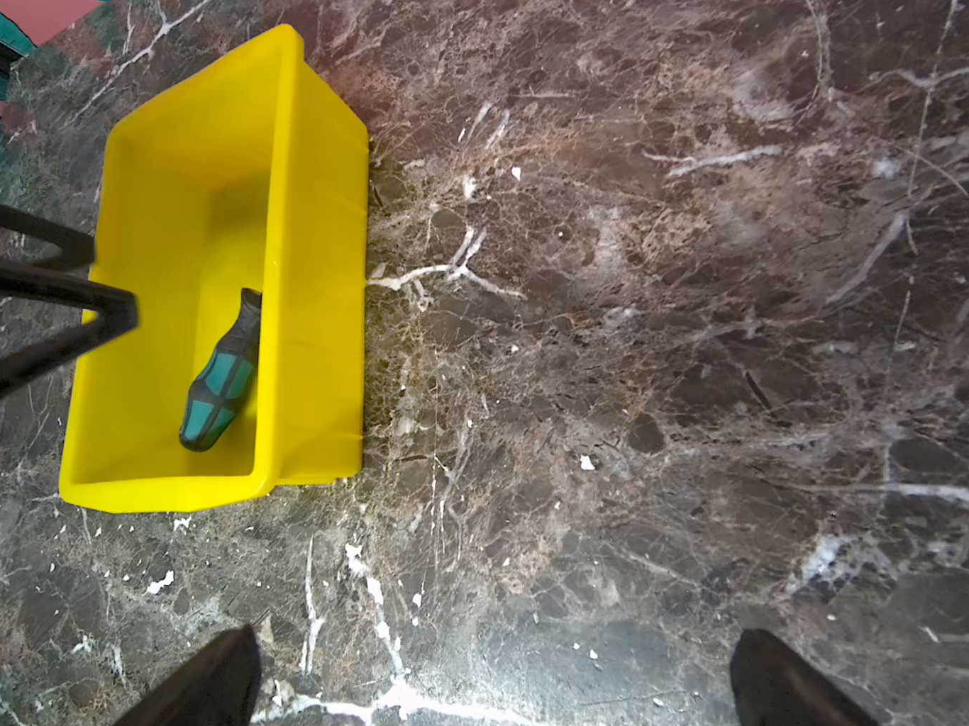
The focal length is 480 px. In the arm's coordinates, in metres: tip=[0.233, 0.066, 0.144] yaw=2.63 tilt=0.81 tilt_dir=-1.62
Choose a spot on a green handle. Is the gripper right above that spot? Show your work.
Green handle: at (224, 376)
Where the gripper would land: (621, 567)
Error right in the picture ≈ -0.229 m
Error up in the picture ≈ 0.095 m
Picture right, in the arm's axes = (cos(yaw), sin(yaw)) = (cos(2.63), sin(2.63)) = (-0.872, 0.490)
Picture up, in the arm's axes = (-sin(yaw), cos(yaw)) = (-0.490, -0.872)
Move = error right · picture right + error up · picture up = -0.229 · (-0.872, 0.490) + 0.095 · (-0.490, -0.872) = (0.153, -0.195) m
Target = tip + move = (0.233, 0.066) + (0.153, -0.195) = (0.386, -0.129) m
Length of the move = √(0.153² + (-0.195)²) = 0.248 m
Lined up (within 0.02 m)? 0.248 ≥ 0.02, so no
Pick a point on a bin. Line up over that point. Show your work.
Bin: at (316, 310)
Where the gripper would land: (621, 567)
Error right in the picture ≈ -0.144 m
Error up in the picture ≈ 0.118 m
Picture right, in the arm's axes = (cos(yaw), sin(yaw)) = (cos(2.63), sin(2.63)) = (-0.872, 0.490)
Picture up, in the arm's axes = (-sin(yaw), cos(yaw)) = (-0.490, -0.872)
Move = error right · picture right + error up · picture up = -0.144 · (-0.872, 0.490) + 0.118 · (-0.490, -0.872) = (0.068, -0.173) m
Target = tip + move = (0.233, 0.066) + (0.068, -0.173) = (0.301, -0.107) m
Length of the move = √(0.068² + (-0.173)²) = 0.186 m
Lined up before the move (within 0.02 m)? 0.186 ≥ 0.02, so no
